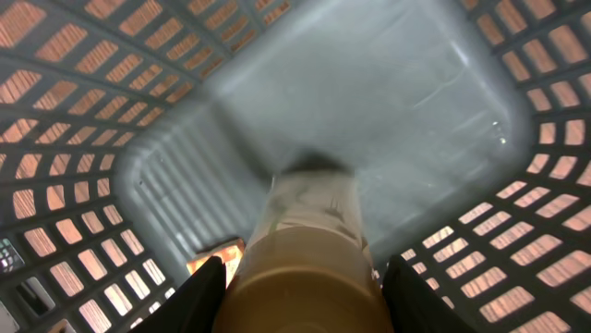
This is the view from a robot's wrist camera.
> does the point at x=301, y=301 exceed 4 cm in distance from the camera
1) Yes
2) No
1) Yes
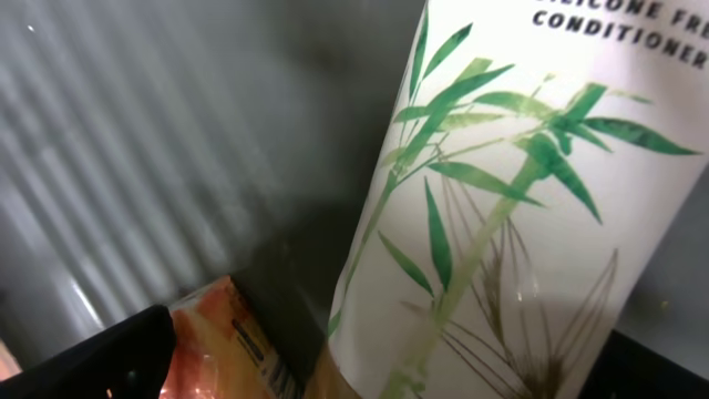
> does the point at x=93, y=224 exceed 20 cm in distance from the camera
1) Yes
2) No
2) No
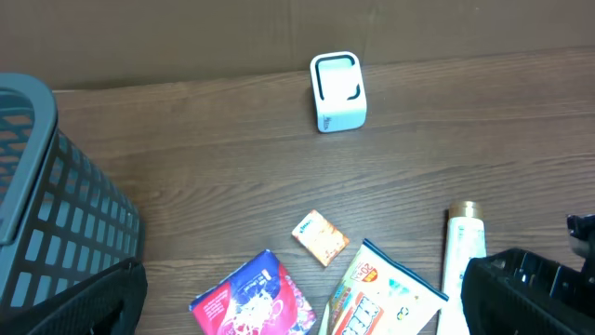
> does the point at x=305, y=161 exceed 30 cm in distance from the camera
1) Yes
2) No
1) Yes
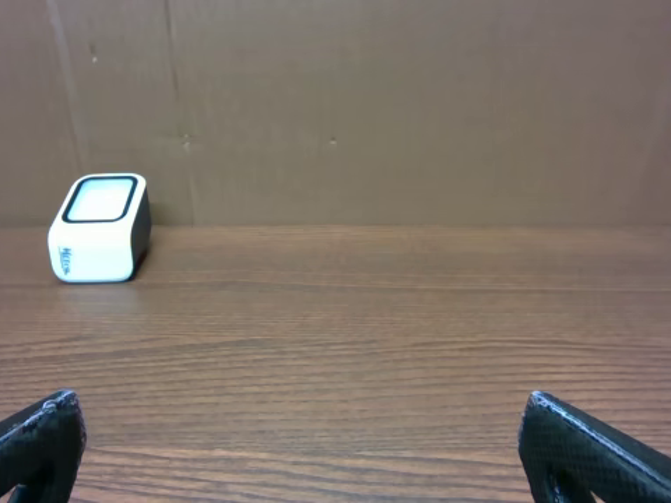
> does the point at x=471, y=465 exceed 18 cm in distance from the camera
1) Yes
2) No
1) Yes
